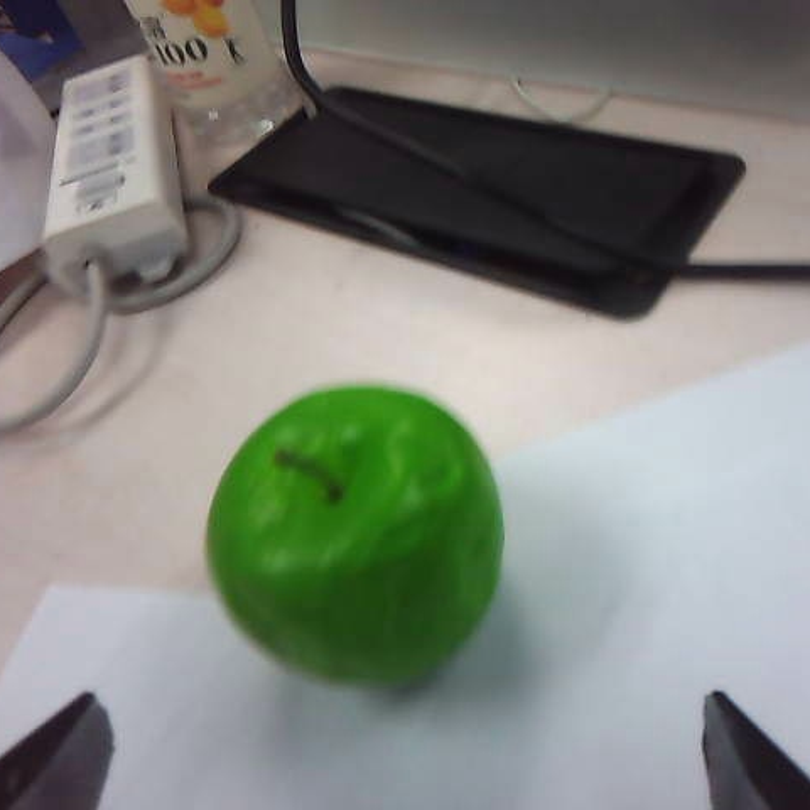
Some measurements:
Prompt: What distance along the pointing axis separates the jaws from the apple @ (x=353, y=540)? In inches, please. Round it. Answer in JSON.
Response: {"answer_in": 3}

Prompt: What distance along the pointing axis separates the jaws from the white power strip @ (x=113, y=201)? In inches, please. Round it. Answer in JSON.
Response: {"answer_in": 11}

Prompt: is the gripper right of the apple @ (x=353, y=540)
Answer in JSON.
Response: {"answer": true}

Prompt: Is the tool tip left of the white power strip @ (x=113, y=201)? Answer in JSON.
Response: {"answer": false}

